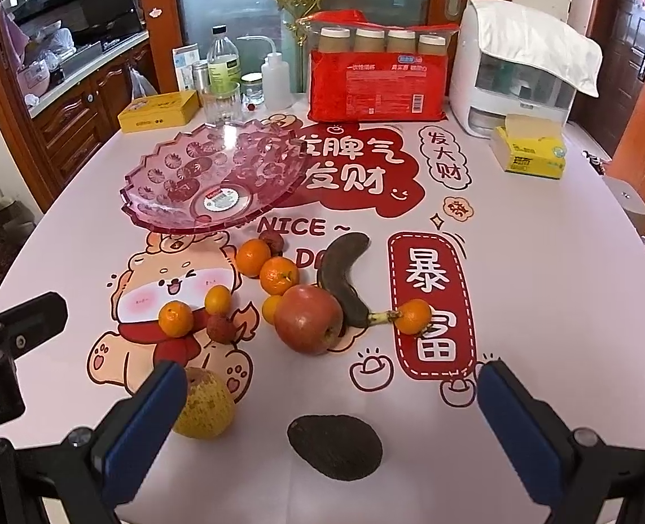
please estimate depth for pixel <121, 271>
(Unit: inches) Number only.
16.5
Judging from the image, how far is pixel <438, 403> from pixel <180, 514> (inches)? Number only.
10.8
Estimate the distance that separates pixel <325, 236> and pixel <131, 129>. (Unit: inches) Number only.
22.9
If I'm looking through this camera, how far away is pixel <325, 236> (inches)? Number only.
18.0
